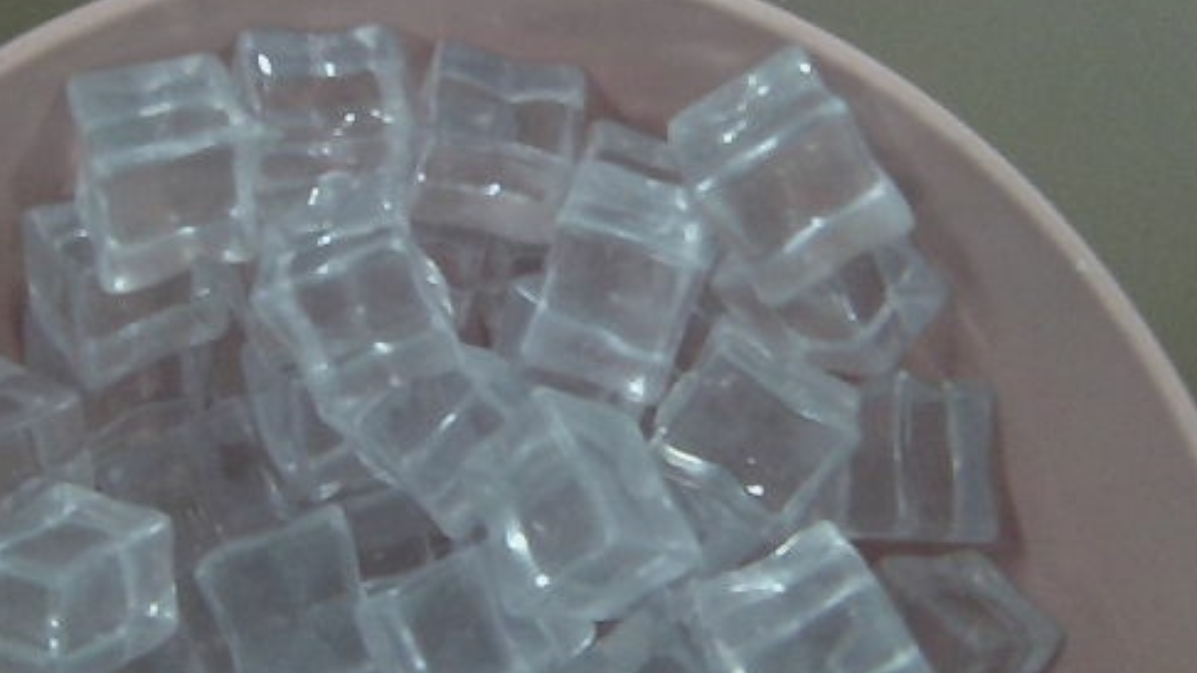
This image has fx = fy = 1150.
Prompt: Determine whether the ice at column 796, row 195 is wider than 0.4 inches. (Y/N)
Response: Y

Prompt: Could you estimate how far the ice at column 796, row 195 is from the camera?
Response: Approx. 18 centimetres

